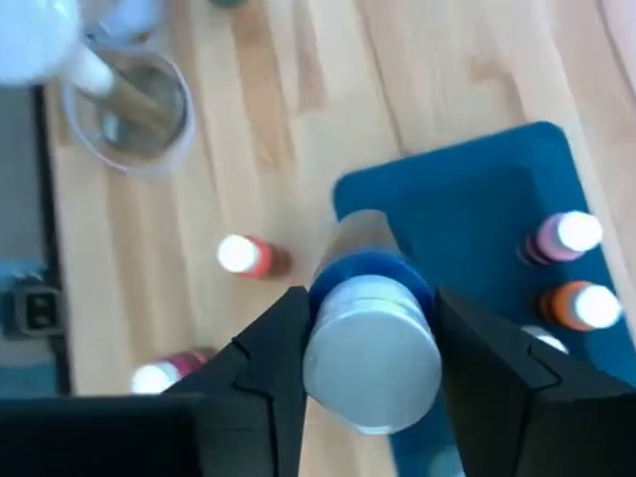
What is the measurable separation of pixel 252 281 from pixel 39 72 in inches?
9.35

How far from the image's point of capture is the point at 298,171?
42.9cm

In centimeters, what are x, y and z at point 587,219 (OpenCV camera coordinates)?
(17.8, -1.3, 27.5)

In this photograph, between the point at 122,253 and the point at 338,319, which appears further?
the point at 122,253

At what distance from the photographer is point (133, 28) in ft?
1.55

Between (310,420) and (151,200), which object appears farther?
(151,200)

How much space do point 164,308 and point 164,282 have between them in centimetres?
2.5

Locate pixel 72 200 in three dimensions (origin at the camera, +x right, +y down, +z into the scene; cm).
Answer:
(-26.9, -4.1, 48.3)

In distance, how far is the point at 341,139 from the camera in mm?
424

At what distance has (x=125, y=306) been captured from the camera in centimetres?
45.1

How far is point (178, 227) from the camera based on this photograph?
450 millimetres

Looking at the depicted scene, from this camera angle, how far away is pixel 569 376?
61mm

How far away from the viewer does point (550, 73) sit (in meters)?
0.39

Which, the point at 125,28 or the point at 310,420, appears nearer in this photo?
the point at 310,420

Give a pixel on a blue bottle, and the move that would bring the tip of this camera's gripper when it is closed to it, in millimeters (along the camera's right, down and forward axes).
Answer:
(365,318), offset (-7, -3, -28)

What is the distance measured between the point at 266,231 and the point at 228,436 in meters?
0.39

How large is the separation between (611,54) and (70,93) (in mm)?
563

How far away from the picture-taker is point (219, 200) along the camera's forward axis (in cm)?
44.4
